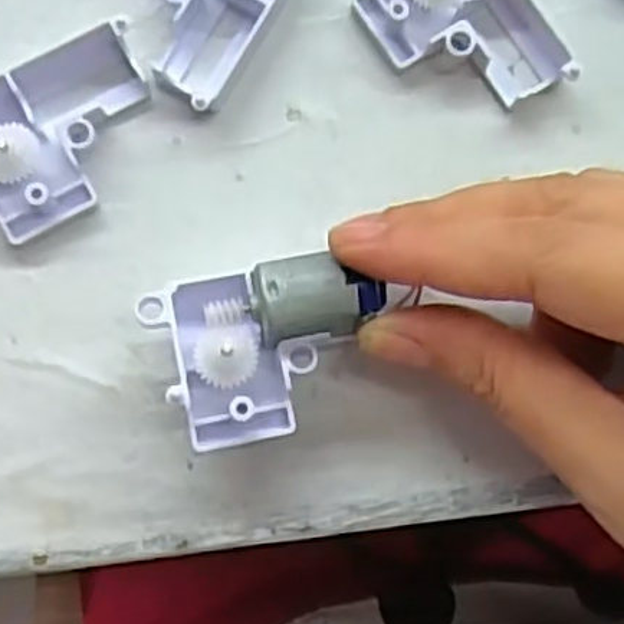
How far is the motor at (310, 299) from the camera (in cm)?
20.2
